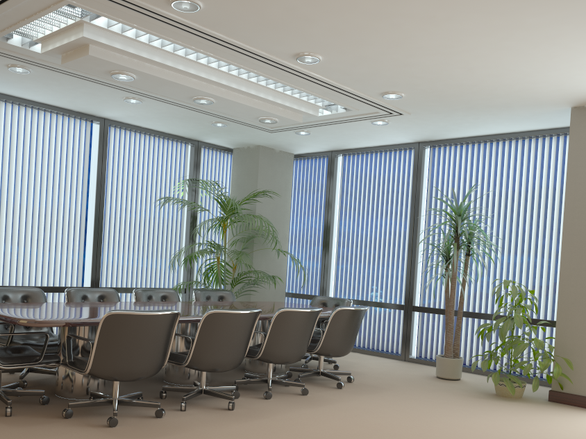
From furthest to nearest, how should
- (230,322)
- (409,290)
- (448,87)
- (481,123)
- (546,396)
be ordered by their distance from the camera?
(409,290) > (481,123) > (546,396) > (448,87) > (230,322)

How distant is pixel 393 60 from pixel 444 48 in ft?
1.61

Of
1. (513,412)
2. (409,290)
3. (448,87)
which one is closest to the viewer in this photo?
(513,412)

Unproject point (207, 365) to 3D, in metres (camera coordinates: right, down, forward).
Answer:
(-0.70, 1.20, 4.93)

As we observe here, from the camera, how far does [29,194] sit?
296 inches

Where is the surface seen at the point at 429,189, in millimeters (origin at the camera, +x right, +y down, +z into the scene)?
(1873, -401, 8561)

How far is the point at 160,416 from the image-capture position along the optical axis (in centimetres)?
459

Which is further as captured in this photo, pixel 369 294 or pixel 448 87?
pixel 369 294

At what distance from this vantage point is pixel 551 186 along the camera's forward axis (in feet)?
24.6

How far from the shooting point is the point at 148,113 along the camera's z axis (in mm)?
7806

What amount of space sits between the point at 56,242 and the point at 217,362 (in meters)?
3.86

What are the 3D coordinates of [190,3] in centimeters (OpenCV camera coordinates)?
(-71, -149, 435)

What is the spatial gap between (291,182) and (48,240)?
3.98 meters

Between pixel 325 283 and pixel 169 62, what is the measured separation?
4.89 m

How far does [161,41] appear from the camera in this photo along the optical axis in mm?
5377

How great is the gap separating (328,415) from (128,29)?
11.7 feet

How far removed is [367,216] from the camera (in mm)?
9261

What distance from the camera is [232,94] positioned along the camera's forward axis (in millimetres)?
6247

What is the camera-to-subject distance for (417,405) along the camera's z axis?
18.6 feet

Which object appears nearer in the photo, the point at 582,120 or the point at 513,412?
the point at 513,412

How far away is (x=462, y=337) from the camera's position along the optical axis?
8.05m

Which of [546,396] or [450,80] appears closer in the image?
[450,80]

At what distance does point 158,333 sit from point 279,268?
17.7 feet
